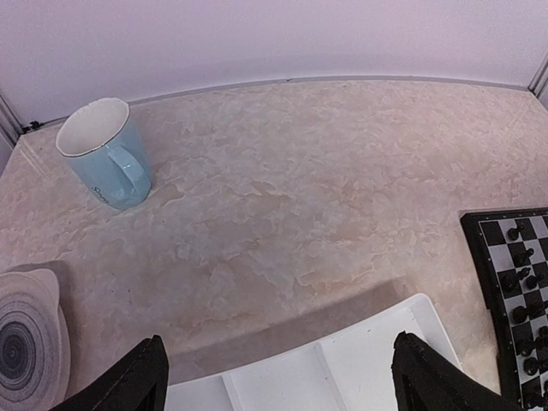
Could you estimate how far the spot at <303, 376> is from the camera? approx. 23.1cm
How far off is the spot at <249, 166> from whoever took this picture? approx. 35.8cm
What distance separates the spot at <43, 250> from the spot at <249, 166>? approx. 28.3cm
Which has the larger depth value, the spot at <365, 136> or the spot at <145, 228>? the spot at <365, 136>
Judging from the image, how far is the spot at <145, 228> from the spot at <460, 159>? approx. 41.8cm
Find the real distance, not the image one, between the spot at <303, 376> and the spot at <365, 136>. approx. 30.2cm
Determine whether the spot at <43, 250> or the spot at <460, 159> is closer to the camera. the spot at <43, 250>
